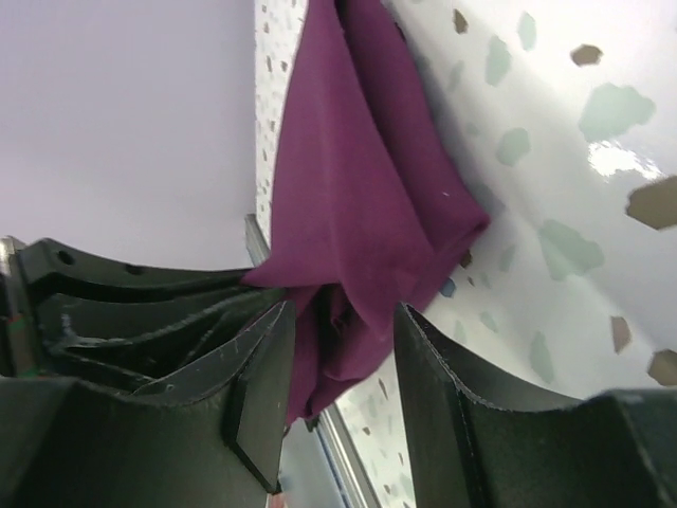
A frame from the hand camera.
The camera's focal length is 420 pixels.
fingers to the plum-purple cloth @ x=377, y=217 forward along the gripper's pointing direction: 4.0 centimeters.
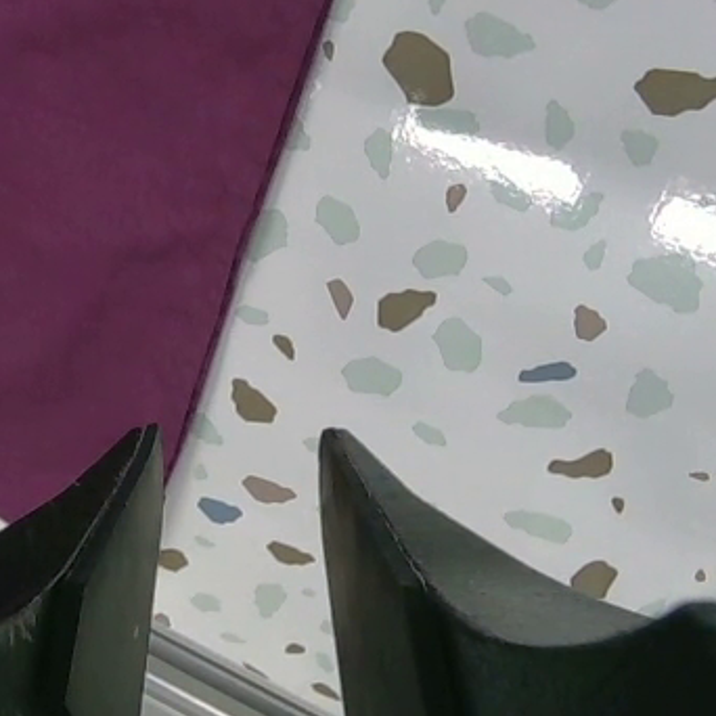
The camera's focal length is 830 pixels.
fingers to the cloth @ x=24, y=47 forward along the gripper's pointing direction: 15.1 centimeters.
